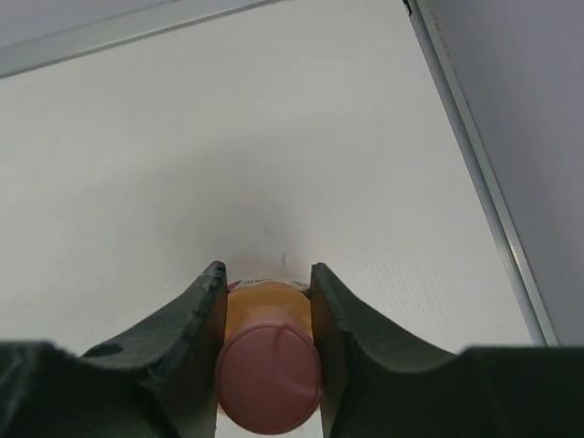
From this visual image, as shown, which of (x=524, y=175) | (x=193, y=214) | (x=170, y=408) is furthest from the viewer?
(x=524, y=175)

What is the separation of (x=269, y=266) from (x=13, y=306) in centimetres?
19.1

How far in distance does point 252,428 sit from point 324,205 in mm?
235

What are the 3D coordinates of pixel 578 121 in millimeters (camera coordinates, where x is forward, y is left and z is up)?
(281, -188, 64)

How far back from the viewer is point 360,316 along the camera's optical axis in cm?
9.7

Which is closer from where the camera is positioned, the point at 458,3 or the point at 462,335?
the point at 462,335

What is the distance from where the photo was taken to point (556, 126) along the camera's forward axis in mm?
298

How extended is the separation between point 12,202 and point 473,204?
0.359 meters

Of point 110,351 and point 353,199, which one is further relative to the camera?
point 353,199

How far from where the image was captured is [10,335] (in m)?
0.293

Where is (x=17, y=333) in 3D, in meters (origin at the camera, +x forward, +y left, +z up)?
(0.293, 0.200, -0.084)

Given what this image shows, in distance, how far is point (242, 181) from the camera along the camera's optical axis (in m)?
0.325

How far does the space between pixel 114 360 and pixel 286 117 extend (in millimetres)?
290

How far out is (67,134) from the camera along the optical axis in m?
0.316

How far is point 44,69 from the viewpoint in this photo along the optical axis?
12.61 inches

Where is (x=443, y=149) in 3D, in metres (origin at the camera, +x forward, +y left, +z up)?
(0.345, -0.123, 0.056)

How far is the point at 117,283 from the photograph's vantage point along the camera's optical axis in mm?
305

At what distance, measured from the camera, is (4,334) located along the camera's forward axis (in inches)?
11.51

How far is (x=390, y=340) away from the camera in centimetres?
8.2

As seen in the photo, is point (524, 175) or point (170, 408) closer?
point (170, 408)

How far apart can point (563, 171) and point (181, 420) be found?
32.4 cm

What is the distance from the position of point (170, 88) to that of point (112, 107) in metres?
0.048

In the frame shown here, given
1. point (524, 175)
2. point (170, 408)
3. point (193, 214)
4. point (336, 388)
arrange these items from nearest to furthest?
point (170, 408), point (336, 388), point (193, 214), point (524, 175)
